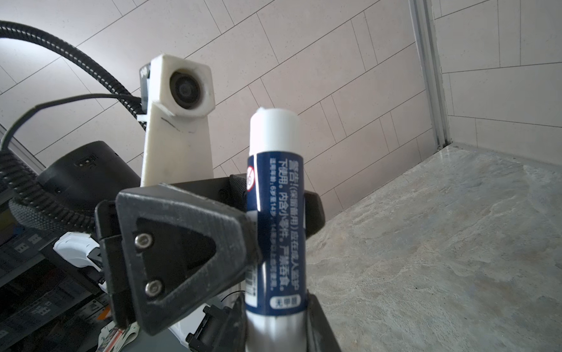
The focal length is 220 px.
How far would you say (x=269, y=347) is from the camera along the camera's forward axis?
7.2 cm

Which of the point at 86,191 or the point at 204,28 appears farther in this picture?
the point at 204,28

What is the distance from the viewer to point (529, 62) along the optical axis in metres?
0.450

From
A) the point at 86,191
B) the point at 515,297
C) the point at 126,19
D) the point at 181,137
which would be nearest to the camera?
the point at 181,137

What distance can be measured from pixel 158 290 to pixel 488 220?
588 mm

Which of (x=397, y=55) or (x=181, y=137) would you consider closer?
(x=181, y=137)

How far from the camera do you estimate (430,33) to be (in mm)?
597

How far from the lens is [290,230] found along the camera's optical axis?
8.0 centimetres

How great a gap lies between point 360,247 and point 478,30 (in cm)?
53.2

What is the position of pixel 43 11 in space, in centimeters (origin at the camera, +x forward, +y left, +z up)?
(46.2, 49.7, 32.3)

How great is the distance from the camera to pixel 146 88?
13.5 centimetres

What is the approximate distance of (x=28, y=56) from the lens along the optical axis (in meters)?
0.474

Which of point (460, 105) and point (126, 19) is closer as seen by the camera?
point (126, 19)

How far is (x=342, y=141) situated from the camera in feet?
2.224

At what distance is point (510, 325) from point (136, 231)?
485mm

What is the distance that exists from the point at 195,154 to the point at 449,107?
0.780 meters

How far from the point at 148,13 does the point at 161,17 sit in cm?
2.8

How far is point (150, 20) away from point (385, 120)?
673 mm

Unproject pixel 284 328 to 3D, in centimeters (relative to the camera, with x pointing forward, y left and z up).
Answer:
(7.4, -0.1, -5.0)

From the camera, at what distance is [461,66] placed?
574 millimetres

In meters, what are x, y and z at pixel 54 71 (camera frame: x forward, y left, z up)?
(0.491, 0.513, 0.222)

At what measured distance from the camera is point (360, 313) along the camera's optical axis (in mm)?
412

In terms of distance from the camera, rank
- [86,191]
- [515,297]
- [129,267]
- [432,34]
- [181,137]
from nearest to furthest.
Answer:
1. [129,267]
2. [181,137]
3. [86,191]
4. [515,297]
5. [432,34]
